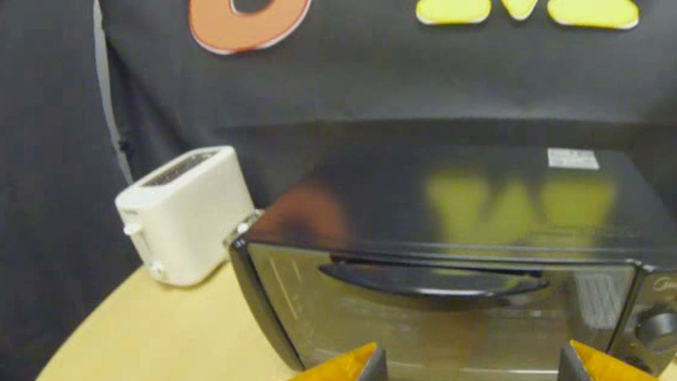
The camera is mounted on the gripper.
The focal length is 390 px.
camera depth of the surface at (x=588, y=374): 0.096 m.
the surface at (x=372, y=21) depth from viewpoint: 0.581 m.
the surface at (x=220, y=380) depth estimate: 0.379 m.
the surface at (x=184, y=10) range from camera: 0.675 m.
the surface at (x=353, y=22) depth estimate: 0.592 m.
